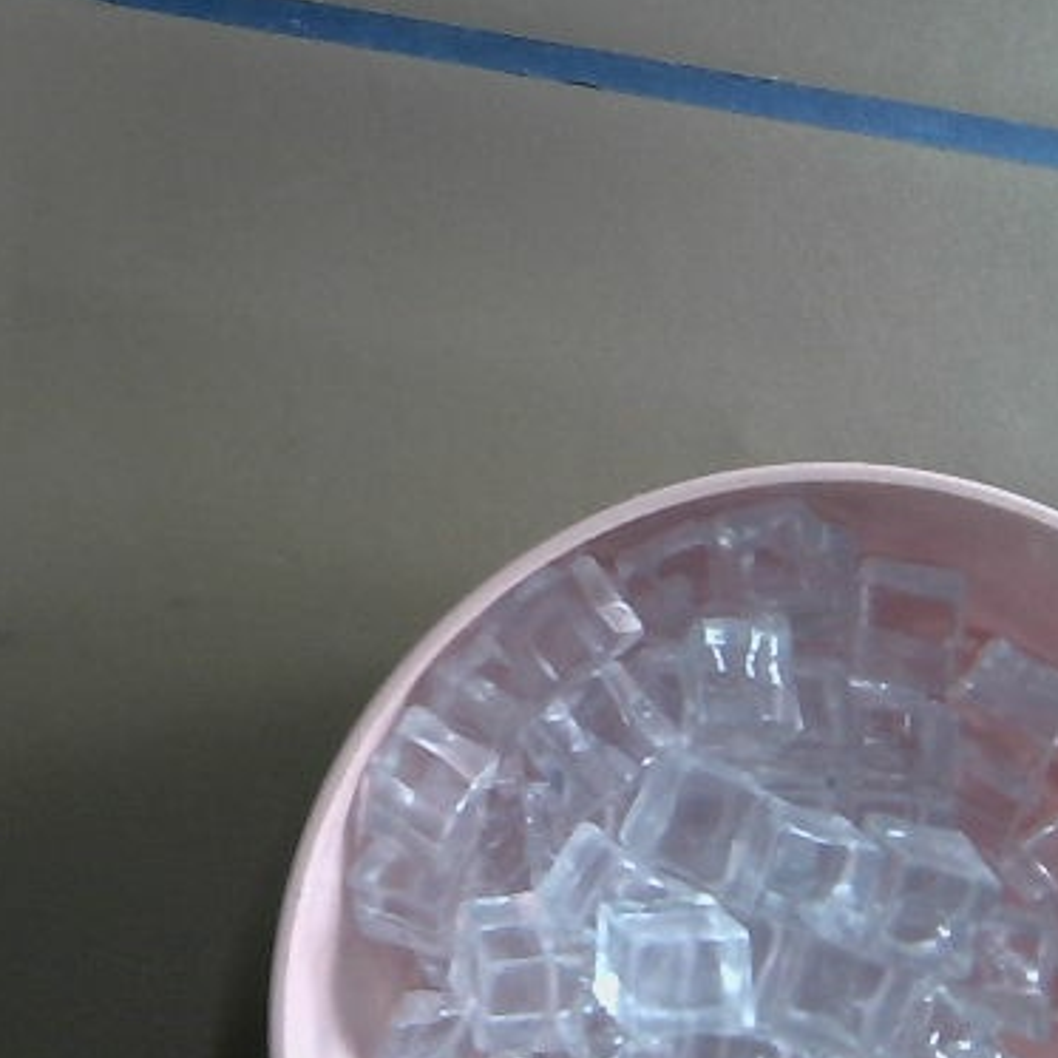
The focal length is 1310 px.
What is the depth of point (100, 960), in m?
0.33
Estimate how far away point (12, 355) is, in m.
0.34
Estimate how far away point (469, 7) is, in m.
0.34
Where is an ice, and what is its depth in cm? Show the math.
Pixel: (670, 968)
Edge pixels: (593, 974), (751, 965)
Span in the image = √((751 − 593)² + (974 − 965)²) = 158 px
Real span ≈ 3.2 cm
Depth = focal length × real span ÷ span in the image = 1310 × 3.2 ÷ 158 = 26.5 cm
